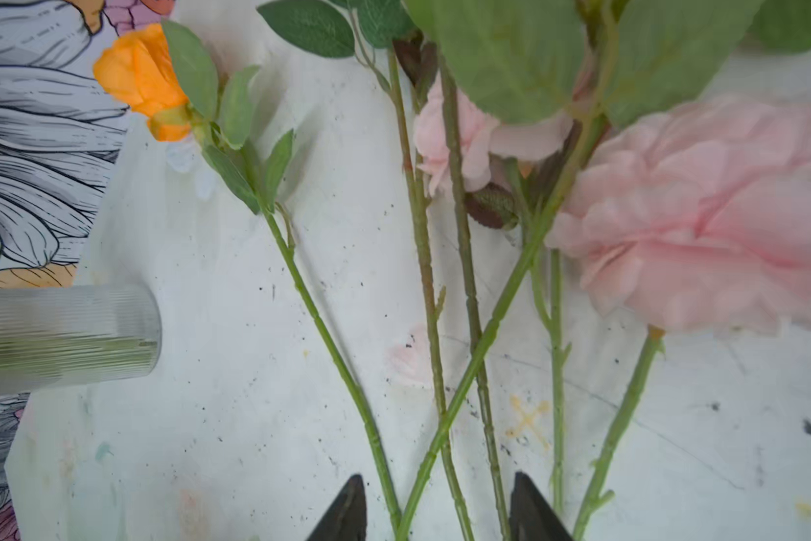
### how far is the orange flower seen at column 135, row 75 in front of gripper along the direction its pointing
Something like 7.9 inches.

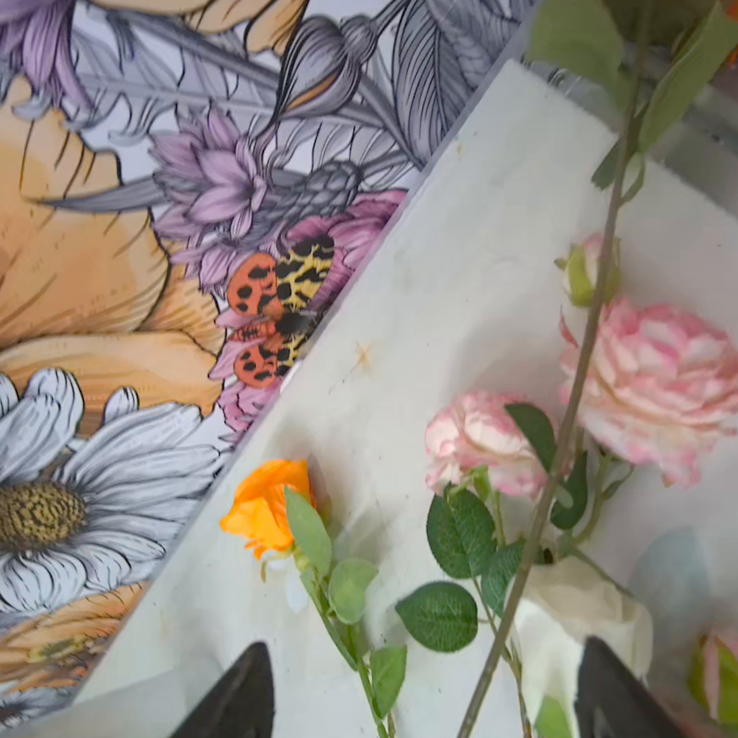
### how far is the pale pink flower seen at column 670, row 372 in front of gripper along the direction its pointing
Something like 3.6 inches.

